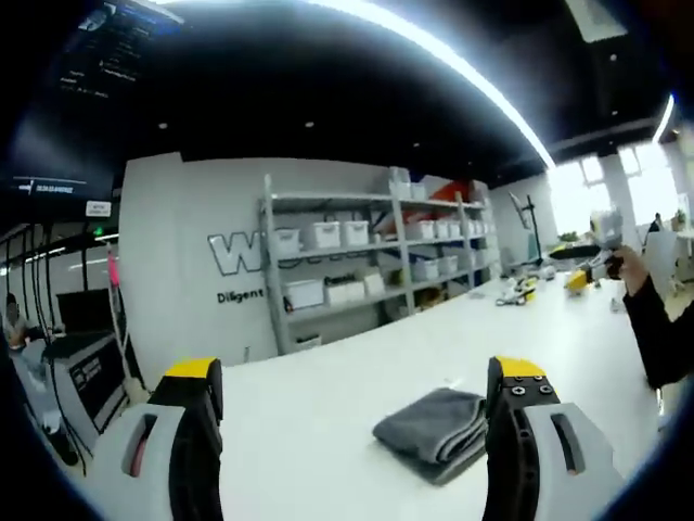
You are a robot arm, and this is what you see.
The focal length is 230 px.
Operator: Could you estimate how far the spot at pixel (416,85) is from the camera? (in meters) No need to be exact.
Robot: about 2.0 meters
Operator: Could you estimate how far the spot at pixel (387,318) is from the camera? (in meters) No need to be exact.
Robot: about 3.3 meters
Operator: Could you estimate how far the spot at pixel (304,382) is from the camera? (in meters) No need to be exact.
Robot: about 0.6 meters
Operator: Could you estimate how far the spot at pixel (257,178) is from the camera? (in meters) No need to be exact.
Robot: about 2.6 meters
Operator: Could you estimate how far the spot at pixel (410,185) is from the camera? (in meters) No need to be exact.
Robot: about 3.0 meters
